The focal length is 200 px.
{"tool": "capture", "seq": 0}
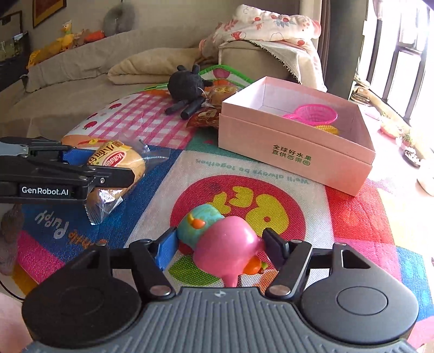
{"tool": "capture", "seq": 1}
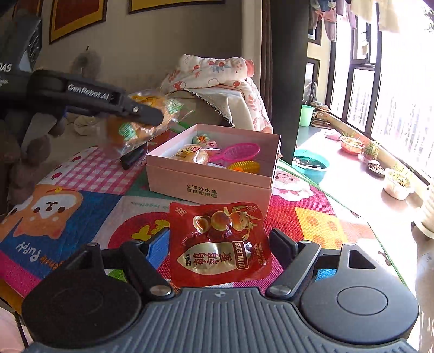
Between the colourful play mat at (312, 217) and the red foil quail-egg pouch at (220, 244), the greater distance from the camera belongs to the colourful play mat.
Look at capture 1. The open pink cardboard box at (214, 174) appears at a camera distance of 11.0 in.
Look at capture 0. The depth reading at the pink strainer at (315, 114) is 13.2 in.
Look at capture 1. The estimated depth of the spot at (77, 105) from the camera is 4.3 in.
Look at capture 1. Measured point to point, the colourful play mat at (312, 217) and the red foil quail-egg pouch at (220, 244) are 9.1 in apart.
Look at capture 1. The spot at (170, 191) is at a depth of 12.6 in.
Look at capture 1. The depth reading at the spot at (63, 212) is 10.7 in.
